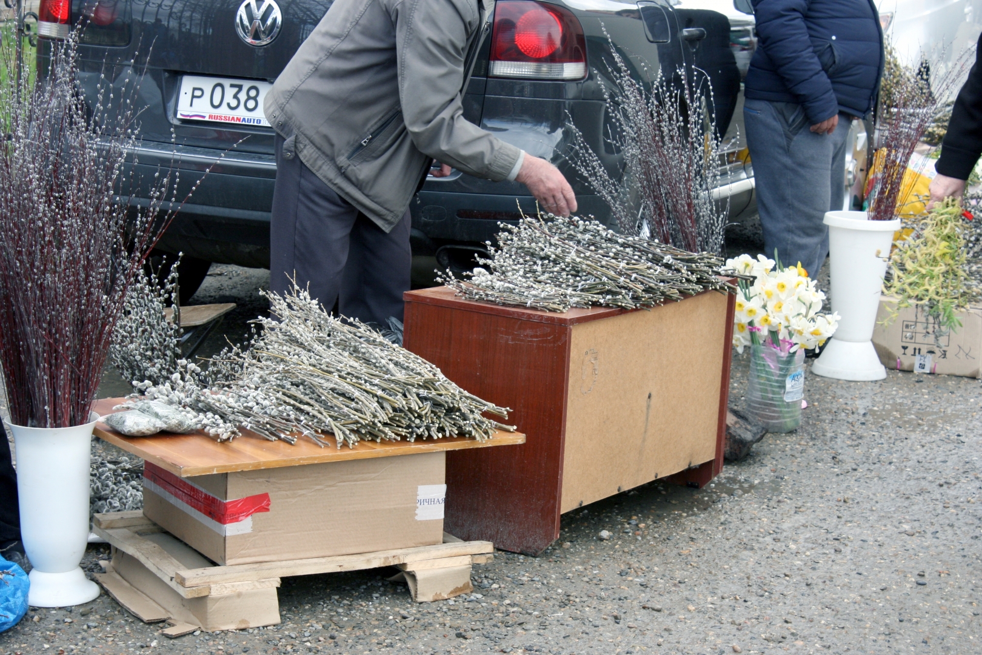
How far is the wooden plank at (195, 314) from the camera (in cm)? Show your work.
Opposite edges: (164, 312), (236, 306)
True size ≈ 32.7 cm
Size in pixels = sqrt((236 - 164)^2 + (312 - 306)^2) = 72 px
Focal length ≈ 1010 px
Distance = focal length * true size / size in pixels = 1010 * 32.7 / 72 = 458.7 cm
